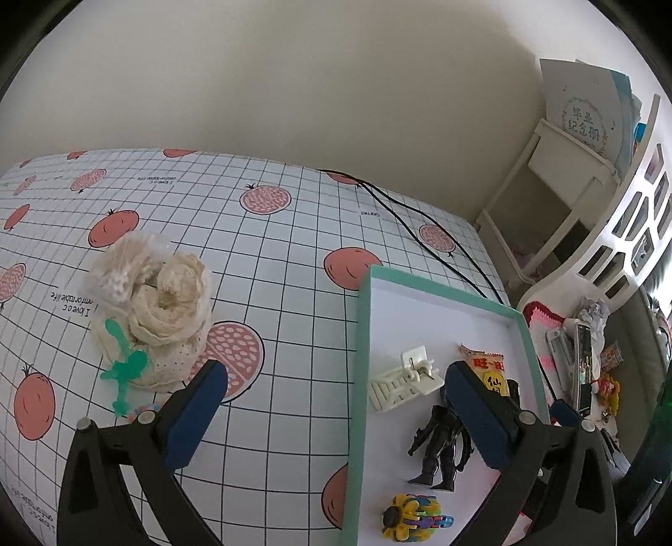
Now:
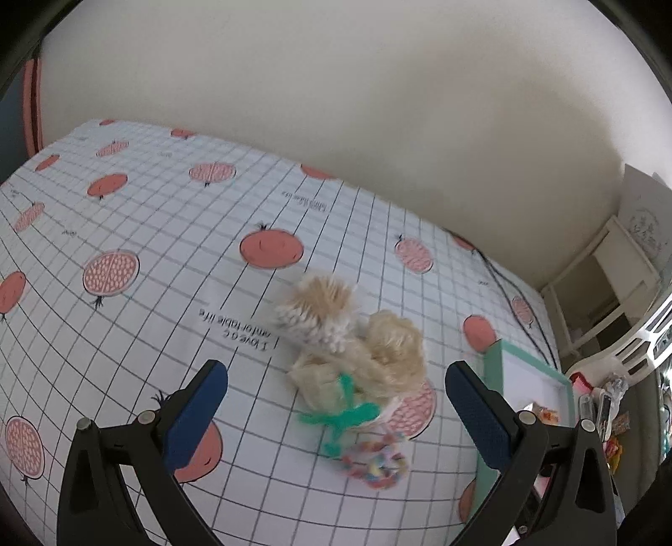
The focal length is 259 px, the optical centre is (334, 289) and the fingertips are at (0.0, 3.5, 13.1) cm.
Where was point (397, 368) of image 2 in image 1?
[177, 312]
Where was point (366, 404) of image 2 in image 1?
[135, 352]
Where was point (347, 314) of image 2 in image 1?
[132, 263]
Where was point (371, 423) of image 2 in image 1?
[164, 380]
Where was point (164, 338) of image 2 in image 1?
[30, 321]
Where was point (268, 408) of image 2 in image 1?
[83, 368]
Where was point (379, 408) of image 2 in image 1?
[149, 356]
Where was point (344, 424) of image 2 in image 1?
[123, 377]
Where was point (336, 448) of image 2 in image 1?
[121, 405]
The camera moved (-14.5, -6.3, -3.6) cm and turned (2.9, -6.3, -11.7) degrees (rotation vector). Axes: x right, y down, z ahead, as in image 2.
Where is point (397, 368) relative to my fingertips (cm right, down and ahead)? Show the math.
Match in image 1: (177, 312)
Lens distortion: too large to triangulate
Estimated depth ≈ 20.1 cm
Right of the camera ≈ 5.1 cm
Down from the camera ≈ 6.6 cm
From the fingertips = (right, down, depth) - fingertips = (5.1, 6.6, 20.1) - (0.0, 3.5, 13.1) = (5.1, 3.1, 7.0) cm
Between the fingers? no
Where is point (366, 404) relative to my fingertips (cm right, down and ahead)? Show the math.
Match in image 1: (135, 352)
Lens distortion: too large to triangulate
Estimated depth ≈ 17.5 cm
Right of the camera ≈ 2.3 cm
Down from the camera ≈ 8.4 cm
From the fingertips = (right, down, depth) - fingertips = (2.3, 8.4, 17.5) - (0.0, 3.5, 13.1) = (2.3, 4.9, 4.4) cm
Between the fingers? no
